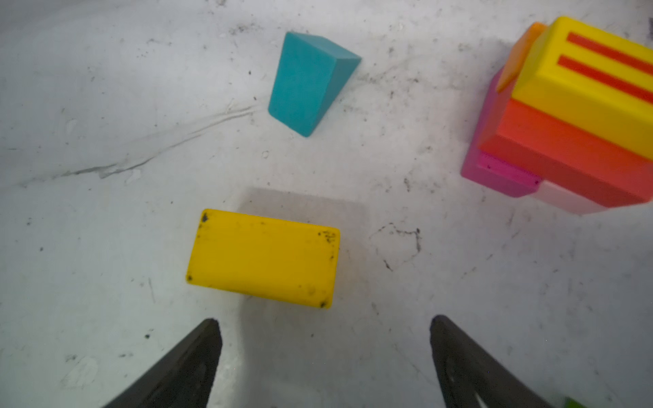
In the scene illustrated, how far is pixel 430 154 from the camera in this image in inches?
4.91

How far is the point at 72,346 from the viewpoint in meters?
0.11

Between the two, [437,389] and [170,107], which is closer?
[437,389]

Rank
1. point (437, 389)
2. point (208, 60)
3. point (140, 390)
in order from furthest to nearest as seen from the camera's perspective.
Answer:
point (208, 60) → point (437, 389) → point (140, 390)

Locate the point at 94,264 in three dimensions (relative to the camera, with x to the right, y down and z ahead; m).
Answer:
(-0.122, 0.034, 0.122)

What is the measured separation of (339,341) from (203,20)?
198mm

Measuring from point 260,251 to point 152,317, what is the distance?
0.07 metres

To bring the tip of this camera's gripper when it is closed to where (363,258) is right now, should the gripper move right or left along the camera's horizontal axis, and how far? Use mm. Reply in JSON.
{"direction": "right", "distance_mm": 22}

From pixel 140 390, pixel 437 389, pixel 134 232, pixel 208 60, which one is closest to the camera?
pixel 140 390

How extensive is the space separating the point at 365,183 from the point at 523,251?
82 mm

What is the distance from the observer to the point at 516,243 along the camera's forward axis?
0.372 ft

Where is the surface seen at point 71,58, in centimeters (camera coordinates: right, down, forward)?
(-16.6, -8.5, 15.1)

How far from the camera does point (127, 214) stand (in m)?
0.13

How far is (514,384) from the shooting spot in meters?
0.06

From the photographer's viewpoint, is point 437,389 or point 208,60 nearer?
point 437,389

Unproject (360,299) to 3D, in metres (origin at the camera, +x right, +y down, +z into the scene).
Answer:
(0.018, 0.047, 0.112)

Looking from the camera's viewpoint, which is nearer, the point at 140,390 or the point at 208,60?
the point at 140,390

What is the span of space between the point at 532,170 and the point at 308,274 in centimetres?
10.6

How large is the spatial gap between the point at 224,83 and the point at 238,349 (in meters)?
0.14

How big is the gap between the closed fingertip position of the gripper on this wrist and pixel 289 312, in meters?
0.02

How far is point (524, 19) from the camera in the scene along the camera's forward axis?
0.14 metres

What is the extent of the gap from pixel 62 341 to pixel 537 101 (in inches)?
9.46

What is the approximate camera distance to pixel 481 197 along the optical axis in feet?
0.39

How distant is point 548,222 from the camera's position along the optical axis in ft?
0.38

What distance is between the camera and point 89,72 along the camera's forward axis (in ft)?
0.48

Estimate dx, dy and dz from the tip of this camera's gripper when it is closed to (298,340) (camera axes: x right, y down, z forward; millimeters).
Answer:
(-10, 14, 15)

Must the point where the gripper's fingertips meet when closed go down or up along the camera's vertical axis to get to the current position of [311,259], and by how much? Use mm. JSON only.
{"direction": "up", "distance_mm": 27}
